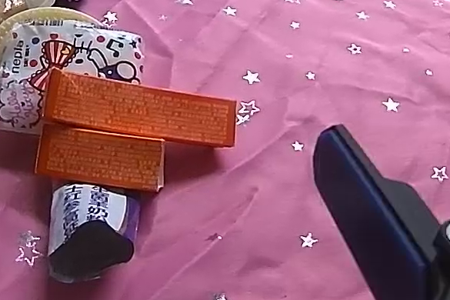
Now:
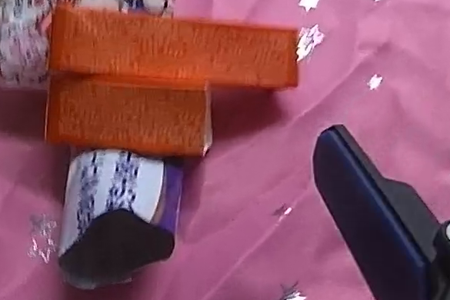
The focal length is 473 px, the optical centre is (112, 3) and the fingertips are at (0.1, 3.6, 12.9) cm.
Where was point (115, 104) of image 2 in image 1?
[91, 149]
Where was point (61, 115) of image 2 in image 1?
[49, 154]
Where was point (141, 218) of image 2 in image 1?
[113, 228]
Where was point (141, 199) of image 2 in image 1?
[112, 216]
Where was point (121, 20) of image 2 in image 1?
[101, 84]
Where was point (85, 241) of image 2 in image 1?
[70, 243]
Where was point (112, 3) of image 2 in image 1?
[93, 70]
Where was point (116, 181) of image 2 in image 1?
[92, 203]
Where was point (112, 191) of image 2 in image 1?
[90, 209]
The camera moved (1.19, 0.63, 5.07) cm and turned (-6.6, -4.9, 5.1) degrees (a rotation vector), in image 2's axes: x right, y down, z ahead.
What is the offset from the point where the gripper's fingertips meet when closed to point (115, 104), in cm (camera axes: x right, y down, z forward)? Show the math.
Match in image 1: (91, 149)
Lens distortion: small
Without the rotation = (91, 149) rotated by (6.6, 4.9, -5.1) degrees = (142, 91)
Disparity in x = 142 - 115 = 27 px
Pixels from centre = 142 - 112 = 30 px
Depth = (focal length · move right - pixels from centre · move ahead) / disparity = (473 · 1.19 - 30 · 5.07) / 27 = (562.87 - 152.1) / 27 = 410.77 / 27 = 15.2 cm
Right of the camera = (x - centre x) · depth / focal length = (115 - 112) · 15.2 / 473 = 0.1 cm
Down from the camera = (y - centre y) · depth / focal length = (104 - 3) · 15.2 / 473 = 3.2 cm
From the fingertips = (right, down, depth) - fingertips = (0.1, 3.2, 15.2) - (0.1, 3.6, 12.9) = (0.0, -0.4, 2.3) cm
Between the fingers? no
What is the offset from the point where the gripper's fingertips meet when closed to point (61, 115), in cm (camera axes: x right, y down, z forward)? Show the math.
Match in image 1: (49, 154)
Lens distortion: small
Without the rotation = (49, 154) rotated by (6.6, 4.9, -5.1) degrees = (102, 98)
Disparity in x = 102 - 61 = 41 px
Pixels from centre = 102 - 112 = -10 px
Depth = (focal length · move right - pixels from centre · move ahead) / disparity = (473 · 1.19 - (-10) · 5.07) / 41 = (562.87 - (-50.7)) / 41 = 613.57 / 41 = 15.0 cm
Right of the camera = (x - centre x) · depth / focal length = (61 - 112) · 15.0 / 473 = -1.6 cm
Down from the camera = (y - centre y) · depth / focal length = (115 - 3) · 15.0 / 473 = 3.6 cm
From the fingertips = (right, down, depth) - fingertips = (-1.6, 3.6, 15.0) - (0.1, 3.6, 12.9) = (-1.7, 0.0, 2.1) cm
Between the fingers? no
